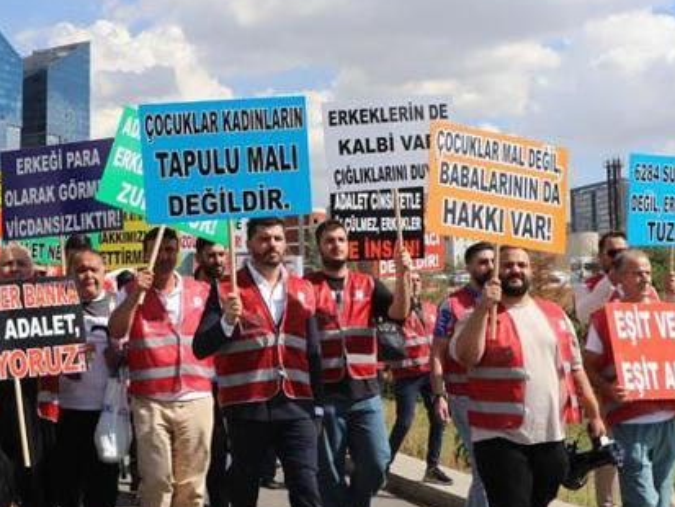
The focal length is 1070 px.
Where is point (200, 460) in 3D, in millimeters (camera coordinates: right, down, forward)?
(-821, 1236, 6365)

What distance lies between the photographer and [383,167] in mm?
8718

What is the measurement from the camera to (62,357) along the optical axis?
6.41m

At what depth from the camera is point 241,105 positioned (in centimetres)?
696

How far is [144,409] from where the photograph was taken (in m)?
6.32

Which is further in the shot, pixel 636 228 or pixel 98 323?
pixel 636 228

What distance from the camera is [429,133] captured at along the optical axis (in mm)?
8523

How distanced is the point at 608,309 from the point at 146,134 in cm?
307

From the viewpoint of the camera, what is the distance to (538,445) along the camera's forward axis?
5625 millimetres

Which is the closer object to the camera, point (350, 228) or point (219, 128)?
point (219, 128)

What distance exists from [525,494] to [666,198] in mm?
4317

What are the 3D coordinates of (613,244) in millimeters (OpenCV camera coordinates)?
(2027, -65, 8037)

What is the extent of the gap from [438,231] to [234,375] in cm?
216

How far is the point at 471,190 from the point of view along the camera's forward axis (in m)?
7.50

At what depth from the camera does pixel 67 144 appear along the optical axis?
9266 mm

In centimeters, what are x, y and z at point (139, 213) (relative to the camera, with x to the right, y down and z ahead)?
(-173, -35, 931)

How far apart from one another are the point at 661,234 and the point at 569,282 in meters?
1.71

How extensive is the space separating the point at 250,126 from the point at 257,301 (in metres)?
1.54

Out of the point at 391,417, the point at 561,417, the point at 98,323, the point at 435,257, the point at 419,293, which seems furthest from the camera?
the point at 391,417

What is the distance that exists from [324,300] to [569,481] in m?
1.81

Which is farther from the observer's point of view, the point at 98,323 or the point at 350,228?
the point at 350,228

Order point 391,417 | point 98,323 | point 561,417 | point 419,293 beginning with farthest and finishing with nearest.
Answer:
point 391,417
point 419,293
point 98,323
point 561,417

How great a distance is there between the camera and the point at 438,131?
303 inches
